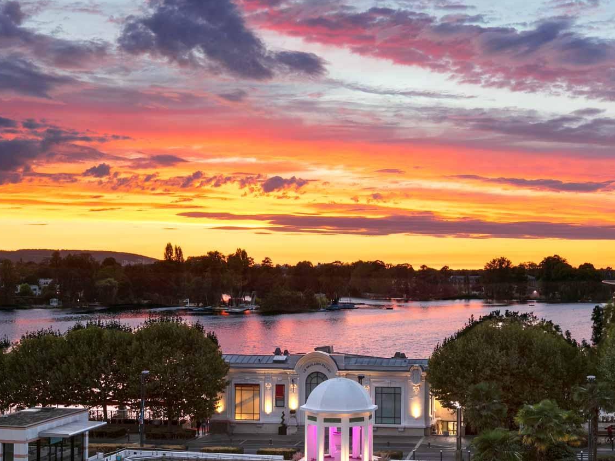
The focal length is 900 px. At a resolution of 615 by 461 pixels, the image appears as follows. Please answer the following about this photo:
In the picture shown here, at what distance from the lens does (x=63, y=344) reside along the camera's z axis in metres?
61.7

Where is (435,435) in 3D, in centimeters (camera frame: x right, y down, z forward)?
(876, 1404, 6070)

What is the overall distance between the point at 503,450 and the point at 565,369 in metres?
23.5

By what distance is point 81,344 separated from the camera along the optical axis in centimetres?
6161

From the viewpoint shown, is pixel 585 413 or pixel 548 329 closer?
pixel 585 413

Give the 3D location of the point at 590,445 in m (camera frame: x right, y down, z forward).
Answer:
(15.08, 11.48, 46.69)

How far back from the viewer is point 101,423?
50281mm

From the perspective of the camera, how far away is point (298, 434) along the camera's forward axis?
6141 centimetres

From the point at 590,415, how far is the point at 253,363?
85.2 feet

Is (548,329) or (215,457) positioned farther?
(548,329)

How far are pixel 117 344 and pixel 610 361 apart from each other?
3290 centimetres

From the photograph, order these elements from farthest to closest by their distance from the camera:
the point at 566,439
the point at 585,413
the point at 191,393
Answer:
the point at 191,393, the point at 585,413, the point at 566,439

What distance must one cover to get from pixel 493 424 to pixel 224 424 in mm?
22294

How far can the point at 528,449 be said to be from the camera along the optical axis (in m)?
38.5

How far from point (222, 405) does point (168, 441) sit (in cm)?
529

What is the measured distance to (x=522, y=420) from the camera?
3784cm

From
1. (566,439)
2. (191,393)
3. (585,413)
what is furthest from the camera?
(191,393)

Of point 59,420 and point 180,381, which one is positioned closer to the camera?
point 59,420

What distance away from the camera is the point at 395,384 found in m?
61.3

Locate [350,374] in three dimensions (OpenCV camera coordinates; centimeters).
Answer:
(298, 1000, 6199)

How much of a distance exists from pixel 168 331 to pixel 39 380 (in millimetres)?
8863

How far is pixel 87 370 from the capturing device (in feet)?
198

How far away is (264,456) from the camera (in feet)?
171
